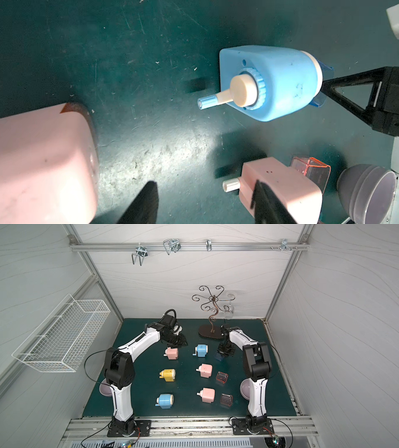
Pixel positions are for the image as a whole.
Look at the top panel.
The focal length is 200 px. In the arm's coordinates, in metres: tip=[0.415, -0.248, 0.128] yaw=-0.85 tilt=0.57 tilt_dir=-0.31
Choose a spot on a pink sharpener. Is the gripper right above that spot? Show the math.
Pink sharpener: pixel (4, 186)
Spot straight below the gripper: (151, 120)
Gap right in the picture: about -0.083 m
Gap up in the picture: about 0.009 m, after correcting for the viewing angle (in raw pixels, the point is below the landing spot)
Picture right, in the arm's axes = (cos(yaw), sin(yaw)) = (cos(-0.85), sin(-0.85)) = (0.660, -0.751)
Picture up, in the arm's axes = (-sin(yaw), cos(yaw)) = (0.751, 0.660)
Move = gap right * picture right + gap up * picture up = -0.083 * (0.660, -0.751) + 0.009 * (0.751, 0.660) = (-0.048, 0.068) m
New position = tip + move = (0.415, -0.248) + (-0.048, 0.068) = (0.367, -0.180) m
Length of the move = sqrt((-0.048)^2 + 0.068^2) = 0.083 m
Lined up (within 0.02 m)? 0.083 >= 0.02, so no
